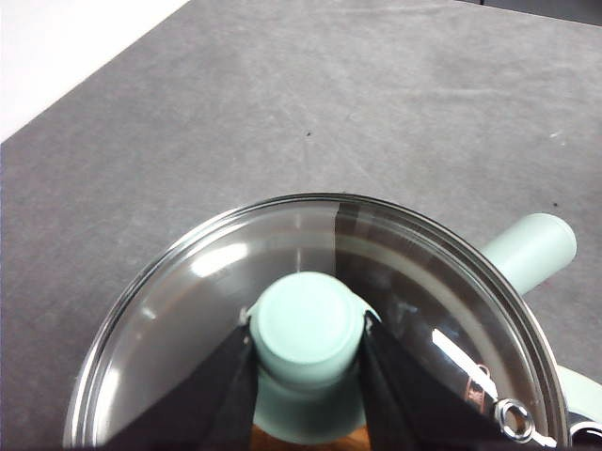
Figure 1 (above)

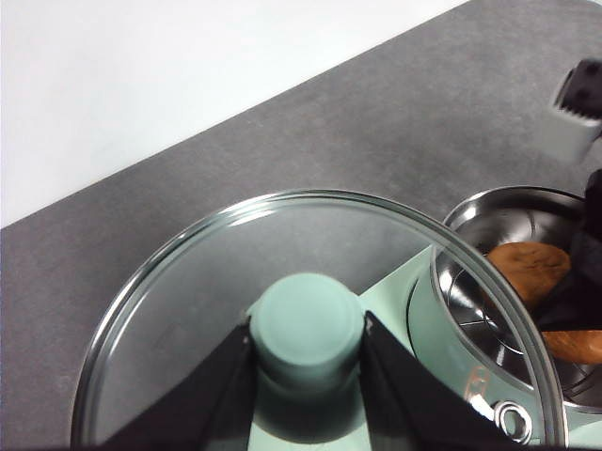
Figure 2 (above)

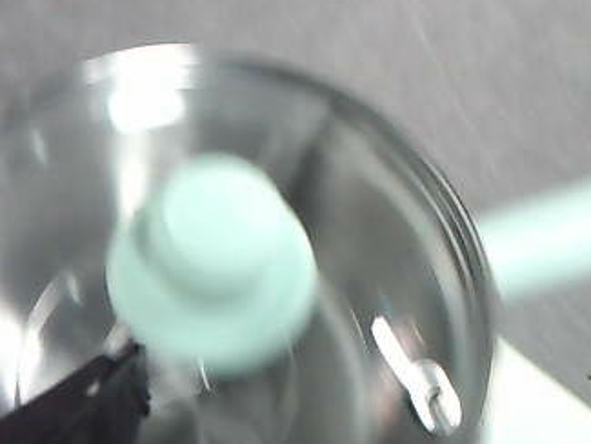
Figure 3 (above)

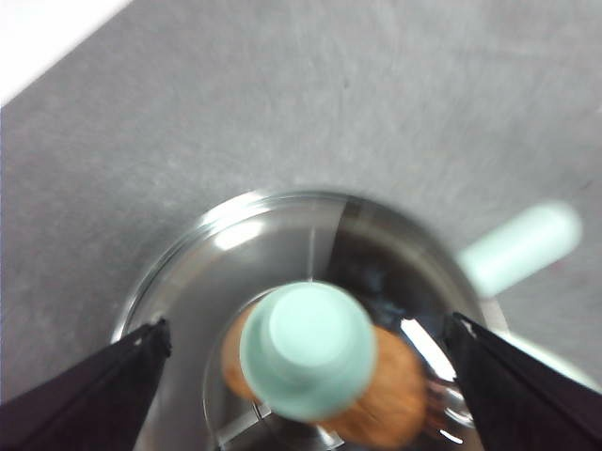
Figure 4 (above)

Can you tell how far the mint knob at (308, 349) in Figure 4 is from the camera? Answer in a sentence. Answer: From the lens, the mint knob at (308, 349) in Figure 4 is about 0.134m away.
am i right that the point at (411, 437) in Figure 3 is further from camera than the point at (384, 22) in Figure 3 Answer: no
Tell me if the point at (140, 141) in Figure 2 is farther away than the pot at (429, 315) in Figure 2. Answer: yes
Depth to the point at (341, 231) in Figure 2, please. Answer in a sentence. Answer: From the lens, the point at (341, 231) in Figure 2 is about 0.440m away.
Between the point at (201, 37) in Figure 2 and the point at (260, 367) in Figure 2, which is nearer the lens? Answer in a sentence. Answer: In the depth comparison of the point at (260, 367) in Figure 2 and the point at (201, 37) in Figure 2, the closer one is the point at (260, 367) in Figure 2.
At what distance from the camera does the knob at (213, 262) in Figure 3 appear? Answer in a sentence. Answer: The distance between the lens and the knob at (213, 262) in Figure 3 is 0.185m.
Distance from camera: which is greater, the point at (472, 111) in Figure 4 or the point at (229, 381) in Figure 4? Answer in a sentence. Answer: From the camera's viewpoint, the farther of the point at (472, 111) in Figure 4 and the point at (229, 381) in Figure 4 is the point at (472, 111) in Figure 4.
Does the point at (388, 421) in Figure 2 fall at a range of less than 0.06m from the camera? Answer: no
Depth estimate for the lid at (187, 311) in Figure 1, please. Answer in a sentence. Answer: As far as I can tell, the lid at (187, 311) in Figure 1 is 0.168m from the camera.
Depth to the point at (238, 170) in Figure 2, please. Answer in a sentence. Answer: The point at (238, 170) in Figure 2 lies at roughly 0.514m from the camera.
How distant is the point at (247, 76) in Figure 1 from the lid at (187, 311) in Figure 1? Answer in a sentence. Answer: The straight-line distance between the lid at (187, 311) in Figure 1 and the point at (247, 76) in Figure 1 is 0.417m.
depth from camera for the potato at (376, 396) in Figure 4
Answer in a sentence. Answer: The potato at (376, 396) in Figure 4 appears at a camera distance of 0.173m.
